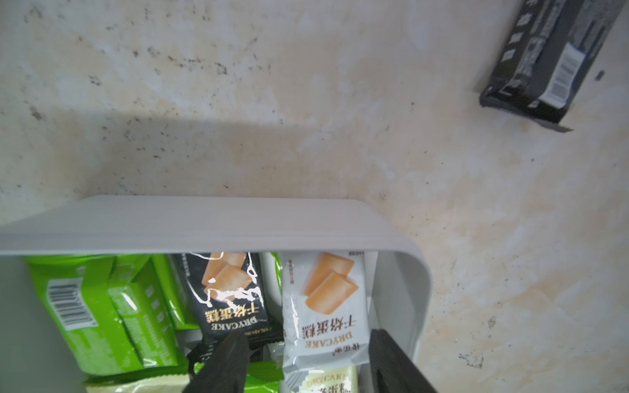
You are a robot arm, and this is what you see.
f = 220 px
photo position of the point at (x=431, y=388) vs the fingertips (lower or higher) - lower
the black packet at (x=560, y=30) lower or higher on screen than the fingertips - higher
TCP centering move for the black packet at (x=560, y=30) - 12 centimetres right / 11 centimetres up
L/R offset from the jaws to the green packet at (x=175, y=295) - 8 centimetres left
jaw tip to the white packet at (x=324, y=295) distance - 2 centimetres
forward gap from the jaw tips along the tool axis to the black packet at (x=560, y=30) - 7 centimetres
